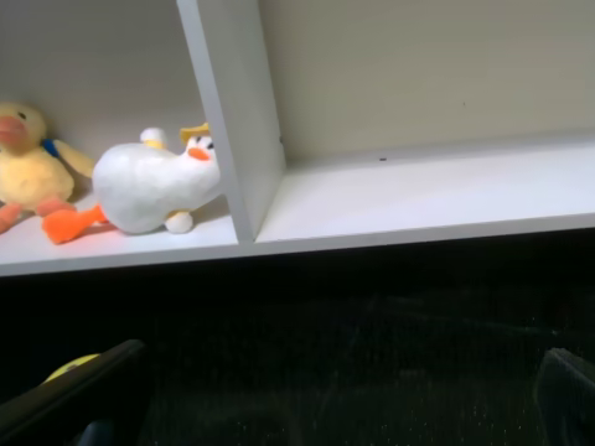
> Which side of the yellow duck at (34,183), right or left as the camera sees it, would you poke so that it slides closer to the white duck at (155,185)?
left
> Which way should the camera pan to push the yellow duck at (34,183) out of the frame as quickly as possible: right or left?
right
